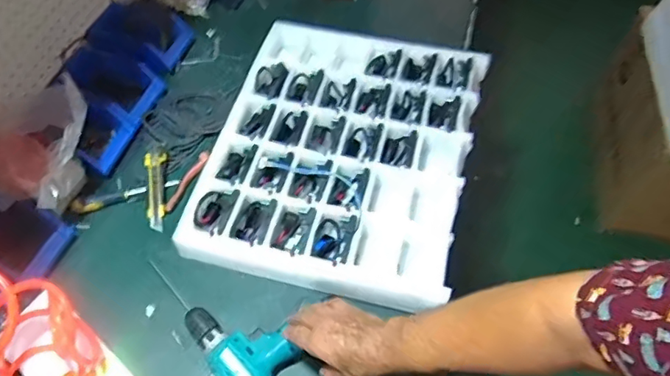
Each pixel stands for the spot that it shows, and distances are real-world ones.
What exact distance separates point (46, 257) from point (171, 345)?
267 millimetres

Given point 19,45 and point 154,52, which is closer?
point 19,45

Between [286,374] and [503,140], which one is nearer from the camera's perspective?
[286,374]

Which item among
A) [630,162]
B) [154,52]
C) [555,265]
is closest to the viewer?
[154,52]

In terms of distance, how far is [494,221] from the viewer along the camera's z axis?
6.458 ft

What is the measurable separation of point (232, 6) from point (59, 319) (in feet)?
2.772

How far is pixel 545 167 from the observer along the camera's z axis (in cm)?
179.7

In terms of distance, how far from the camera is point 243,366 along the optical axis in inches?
29.05

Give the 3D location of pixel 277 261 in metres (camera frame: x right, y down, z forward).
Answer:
(-0.089, 0.113, 0.812)

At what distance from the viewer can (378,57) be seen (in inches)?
41.90

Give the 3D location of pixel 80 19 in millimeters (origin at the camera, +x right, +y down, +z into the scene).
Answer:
(-516, -342, 1025)

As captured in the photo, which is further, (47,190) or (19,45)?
(19,45)

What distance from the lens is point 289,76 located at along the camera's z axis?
1020mm

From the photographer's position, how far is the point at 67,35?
1.004m

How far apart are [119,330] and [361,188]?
1.460 ft

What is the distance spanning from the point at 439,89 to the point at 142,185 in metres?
0.583

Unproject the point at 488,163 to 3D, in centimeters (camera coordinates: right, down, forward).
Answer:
(53.5, -8.6, 187.5)

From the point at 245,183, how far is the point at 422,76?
1.352 ft

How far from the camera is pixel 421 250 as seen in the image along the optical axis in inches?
33.21

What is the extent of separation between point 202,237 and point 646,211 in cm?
147.4

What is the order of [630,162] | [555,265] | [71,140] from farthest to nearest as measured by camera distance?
[555,265] → [630,162] → [71,140]

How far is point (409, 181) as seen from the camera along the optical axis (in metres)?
0.903

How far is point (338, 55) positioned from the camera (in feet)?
3.580
